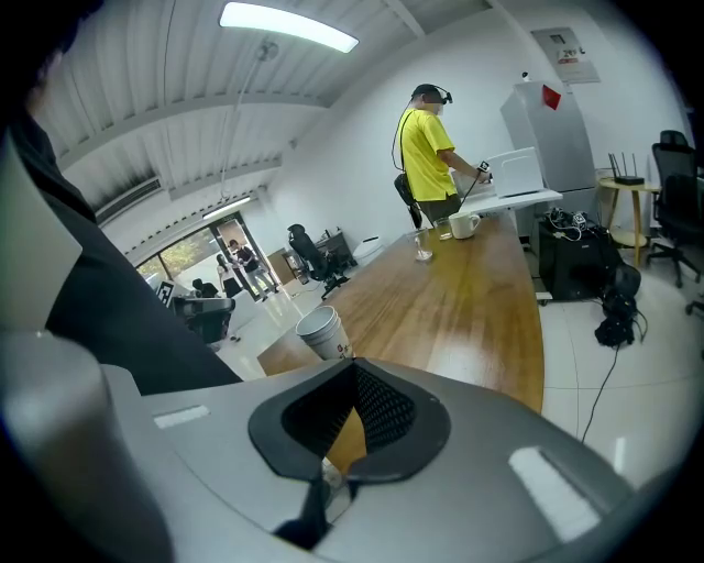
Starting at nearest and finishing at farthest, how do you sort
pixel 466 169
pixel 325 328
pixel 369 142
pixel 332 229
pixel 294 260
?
pixel 325 328
pixel 466 169
pixel 369 142
pixel 332 229
pixel 294 260

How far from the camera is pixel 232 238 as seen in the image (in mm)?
4247

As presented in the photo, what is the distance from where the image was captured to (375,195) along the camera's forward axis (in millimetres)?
2390

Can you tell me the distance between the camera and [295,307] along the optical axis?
2.81 metres

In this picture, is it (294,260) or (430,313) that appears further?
(294,260)

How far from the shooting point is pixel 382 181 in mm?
2207

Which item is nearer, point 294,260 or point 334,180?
point 334,180

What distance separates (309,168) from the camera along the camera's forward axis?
114.67 inches

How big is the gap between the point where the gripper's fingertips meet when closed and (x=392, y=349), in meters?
0.21

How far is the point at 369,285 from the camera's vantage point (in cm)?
56.3

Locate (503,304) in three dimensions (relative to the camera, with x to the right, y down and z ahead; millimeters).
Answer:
(276, 50, 241)

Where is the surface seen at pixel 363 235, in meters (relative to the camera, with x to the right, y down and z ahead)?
(0.184, -0.755, 2.979)

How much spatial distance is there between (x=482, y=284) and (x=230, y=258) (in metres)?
5.57

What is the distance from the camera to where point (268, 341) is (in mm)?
2078

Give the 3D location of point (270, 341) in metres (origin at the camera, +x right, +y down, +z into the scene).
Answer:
(-1.163, 0.902, 2.079)

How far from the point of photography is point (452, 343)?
9.19 inches

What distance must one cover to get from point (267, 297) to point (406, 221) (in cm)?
399.8

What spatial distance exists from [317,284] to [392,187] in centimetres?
234.1

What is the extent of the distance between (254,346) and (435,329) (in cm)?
258.5

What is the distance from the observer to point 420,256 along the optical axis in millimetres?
566

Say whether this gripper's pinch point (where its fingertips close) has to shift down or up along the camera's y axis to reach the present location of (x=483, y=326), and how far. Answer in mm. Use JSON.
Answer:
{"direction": "down", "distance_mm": 29}

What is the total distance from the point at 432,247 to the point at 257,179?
486.3 cm

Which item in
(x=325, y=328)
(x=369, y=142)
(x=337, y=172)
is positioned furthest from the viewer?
(x=337, y=172)

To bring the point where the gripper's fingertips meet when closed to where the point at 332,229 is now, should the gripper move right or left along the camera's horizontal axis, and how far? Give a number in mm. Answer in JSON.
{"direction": "left", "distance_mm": 430}

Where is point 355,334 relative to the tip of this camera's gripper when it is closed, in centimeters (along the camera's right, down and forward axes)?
(1.2, 7.8, 25.5)

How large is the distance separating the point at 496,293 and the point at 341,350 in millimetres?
319

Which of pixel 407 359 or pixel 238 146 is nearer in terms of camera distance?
pixel 407 359
